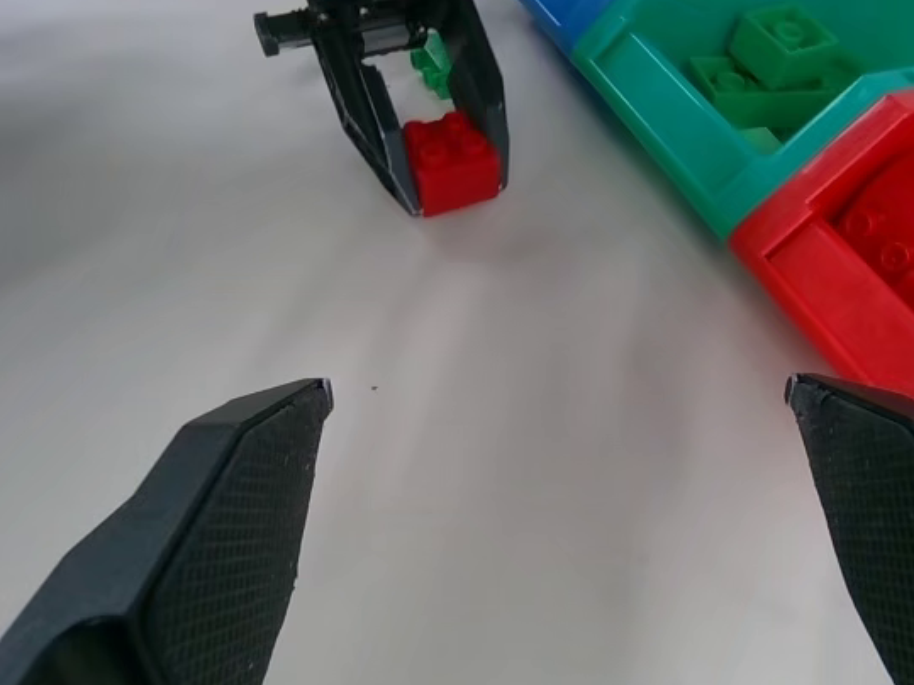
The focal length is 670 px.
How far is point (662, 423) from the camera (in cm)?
22.3
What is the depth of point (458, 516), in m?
0.196
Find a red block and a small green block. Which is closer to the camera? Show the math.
Red block: at (457, 161), depth ≈ 25.1 cm
Small green block: at (780, 43), depth ≈ 29.1 cm
Comparison: 25.1 < 29.1
Closer: red block
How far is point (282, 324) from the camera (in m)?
0.234
